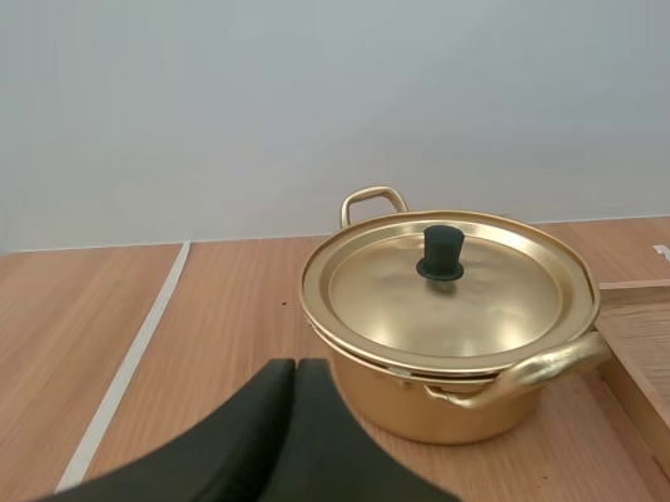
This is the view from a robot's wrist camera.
Under 400 millimetres from the camera, the black knob at pixel (x=441, y=253)? Return a boolean. Answer: true
Point (x=566, y=180) vs the gold pot at pixel (x=455, y=336): is the first one farther from the camera? Return a boolean. Answer: true
Looking at this photo, would you say point (x=213, y=394) is nearer to the camera than point (x=582, y=203)? Return a boolean. Answer: true
What's the range from the camera to point (x=72, y=430) (mm)? Roughly is fine. Reply in plain English. Answer: Point (x=72, y=430) sits about 298 millimetres away.
Camera distance of point (x=582, y=168) (mm)? Roughly is fine. Reply in plain English. Answer: Roughly 469 millimetres.
